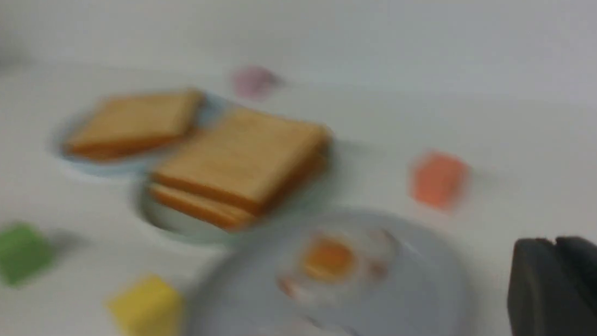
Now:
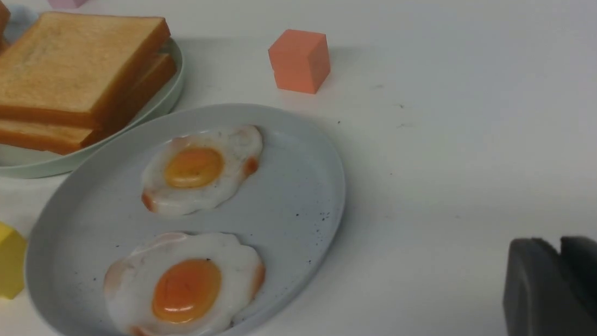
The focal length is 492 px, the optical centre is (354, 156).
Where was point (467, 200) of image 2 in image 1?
out of view
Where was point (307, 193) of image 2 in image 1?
[427, 309]
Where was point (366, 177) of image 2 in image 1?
[487, 305]
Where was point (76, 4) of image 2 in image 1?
[254, 98]
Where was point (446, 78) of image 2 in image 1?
[581, 217]
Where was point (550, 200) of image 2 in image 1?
out of view
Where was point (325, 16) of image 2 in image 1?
[464, 136]
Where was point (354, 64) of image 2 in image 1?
[487, 187]
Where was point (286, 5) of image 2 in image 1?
[429, 121]
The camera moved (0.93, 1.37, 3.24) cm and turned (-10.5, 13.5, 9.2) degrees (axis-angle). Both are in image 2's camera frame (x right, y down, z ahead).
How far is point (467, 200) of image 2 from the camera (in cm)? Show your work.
In image 1: out of view, so can't triangulate
Estimated depth: about 29.6 cm
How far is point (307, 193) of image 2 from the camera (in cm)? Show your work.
In image 1: (427, 309)
Lens distortion: small
Without the rotation = (427, 309) rotated by (10.5, -13.5, -9.2) degrees = (325, 210)
Disparity in x = 325 - 307 = 18 px
Pixels from centre = 325 - 354 = -29 px
Depth = (focal length * move right - pixels from centre * move ahead) / disparity = (492 * 0.93 - (-29) * 3.24) / 18 = (457.56 - (-93.96)) / 18 = 551.52 / 18 = 30.6 cm
